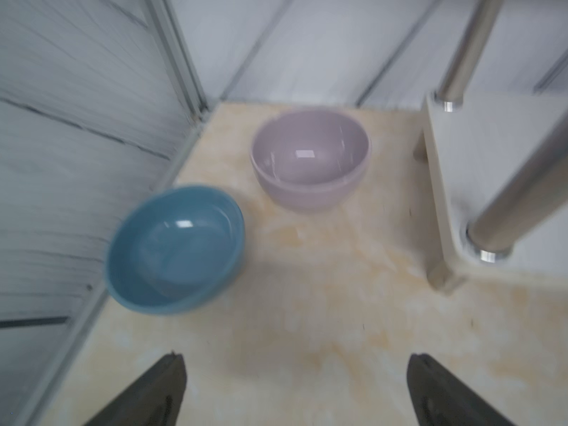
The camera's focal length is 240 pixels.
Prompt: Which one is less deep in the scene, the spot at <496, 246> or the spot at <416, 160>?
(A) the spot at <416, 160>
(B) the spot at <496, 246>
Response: (B) the spot at <496, 246>

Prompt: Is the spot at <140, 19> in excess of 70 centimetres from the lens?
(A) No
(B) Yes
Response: (A) No

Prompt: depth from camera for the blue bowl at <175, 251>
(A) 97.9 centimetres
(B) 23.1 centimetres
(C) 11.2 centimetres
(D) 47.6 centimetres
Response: (B) 23.1 centimetres

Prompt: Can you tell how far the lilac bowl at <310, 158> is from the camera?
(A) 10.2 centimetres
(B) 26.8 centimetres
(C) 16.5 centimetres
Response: (B) 26.8 centimetres

